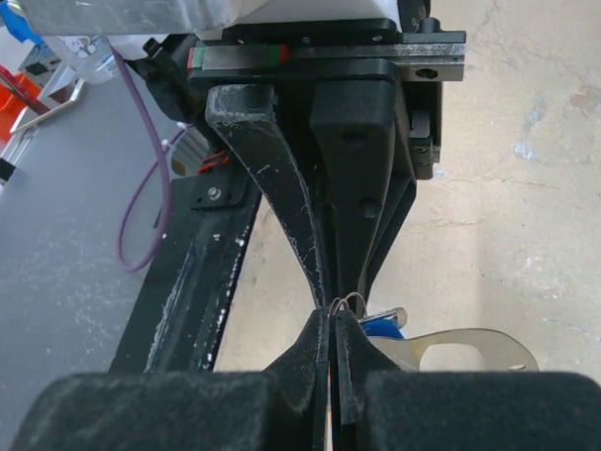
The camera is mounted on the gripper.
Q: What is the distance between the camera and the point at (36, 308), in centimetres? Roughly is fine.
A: The depth is 52 cm.
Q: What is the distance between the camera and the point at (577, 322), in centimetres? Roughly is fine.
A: The depth is 25 cm.
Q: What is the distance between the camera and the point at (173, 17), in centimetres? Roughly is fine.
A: The depth is 7 cm.
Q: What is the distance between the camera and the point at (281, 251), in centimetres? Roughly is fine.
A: The depth is 40 cm.
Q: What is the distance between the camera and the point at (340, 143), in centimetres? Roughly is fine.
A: The depth is 12 cm.
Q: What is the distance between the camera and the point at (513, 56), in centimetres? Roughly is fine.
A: The depth is 38 cm.
